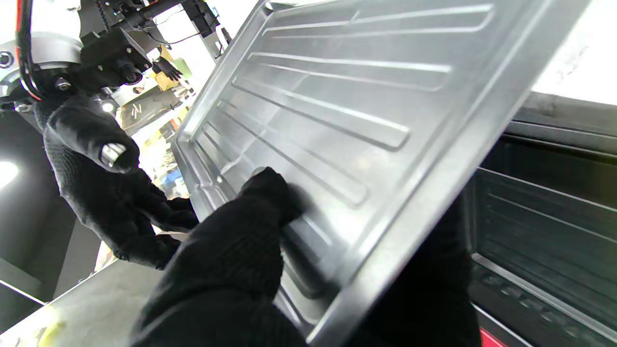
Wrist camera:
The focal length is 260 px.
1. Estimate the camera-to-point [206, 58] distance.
132.2 cm.
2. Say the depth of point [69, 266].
307.5 cm.
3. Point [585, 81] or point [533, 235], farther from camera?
Point [533, 235].
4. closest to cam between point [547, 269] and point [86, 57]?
Point [86, 57].
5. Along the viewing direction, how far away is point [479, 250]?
31.3 cm.
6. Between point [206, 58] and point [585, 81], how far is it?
143.9 cm.
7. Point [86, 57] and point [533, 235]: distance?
41.4 cm.
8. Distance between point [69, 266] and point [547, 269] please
421.5 cm.
